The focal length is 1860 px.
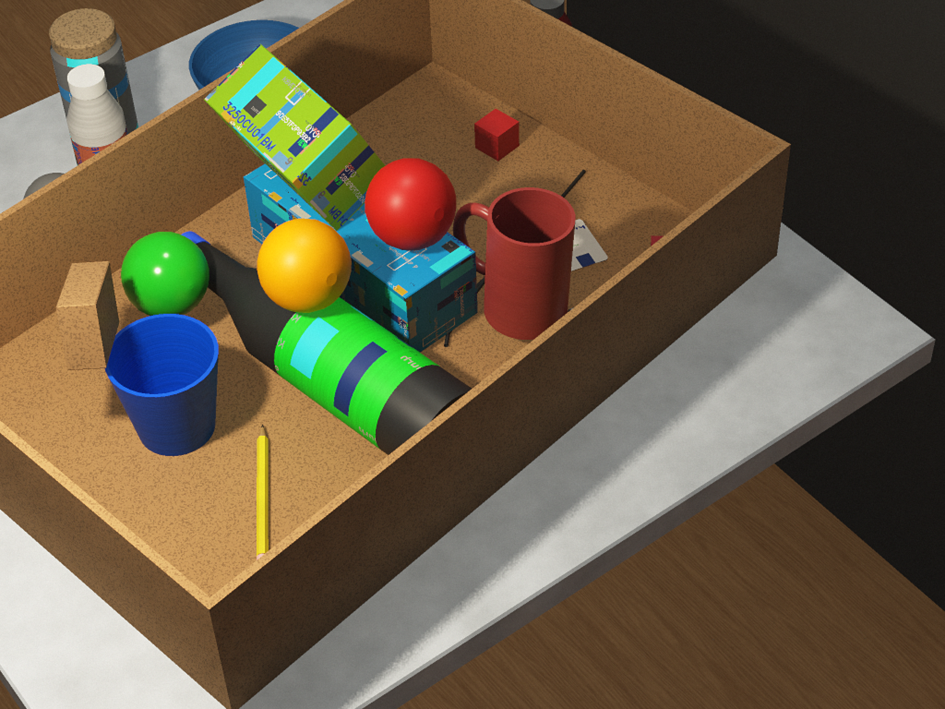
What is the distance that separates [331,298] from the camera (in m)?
1.38

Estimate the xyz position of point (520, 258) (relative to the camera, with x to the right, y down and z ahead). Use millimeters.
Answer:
(36, -73, 1401)

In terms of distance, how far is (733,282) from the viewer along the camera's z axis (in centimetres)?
150.5

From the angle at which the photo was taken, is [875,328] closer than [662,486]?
No

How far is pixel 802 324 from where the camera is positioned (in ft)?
4.88

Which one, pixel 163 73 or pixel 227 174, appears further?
pixel 163 73

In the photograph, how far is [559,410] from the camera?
1.39 meters

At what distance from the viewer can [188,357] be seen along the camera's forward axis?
1.42m

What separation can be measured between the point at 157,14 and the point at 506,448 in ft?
5.53

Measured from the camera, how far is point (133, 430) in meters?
1.43

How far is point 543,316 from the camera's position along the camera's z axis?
1.45 metres

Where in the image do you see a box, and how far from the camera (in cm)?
[88, 316], 132.0 cm

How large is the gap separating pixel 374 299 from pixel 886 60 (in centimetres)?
56.6

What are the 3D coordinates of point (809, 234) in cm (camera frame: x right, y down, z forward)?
(34.9, -12.5, 193.0)

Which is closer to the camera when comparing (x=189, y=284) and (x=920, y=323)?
(x=189, y=284)

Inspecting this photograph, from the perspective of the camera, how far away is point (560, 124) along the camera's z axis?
1643 mm

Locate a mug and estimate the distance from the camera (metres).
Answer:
[524, 269], 1.408 metres

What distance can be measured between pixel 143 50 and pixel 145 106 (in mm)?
1129

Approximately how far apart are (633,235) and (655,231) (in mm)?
20
